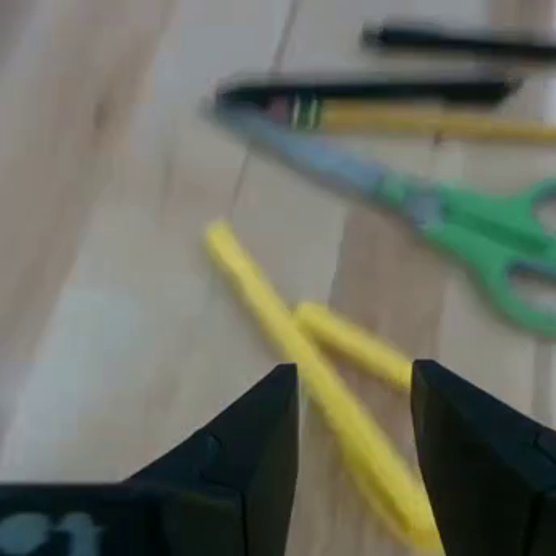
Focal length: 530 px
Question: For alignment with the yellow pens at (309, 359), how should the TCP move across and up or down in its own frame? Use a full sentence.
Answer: The alignment correction needed for the yellow pens at (309, 359) in the gripper's frame is 1.2 centimeters left and 2.6 centimeters down.

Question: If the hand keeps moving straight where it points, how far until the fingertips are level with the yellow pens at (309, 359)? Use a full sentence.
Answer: The forward distance from the fingertips along the tool axis to the yellow pens at (309, 359) is 6.4 centimeters.

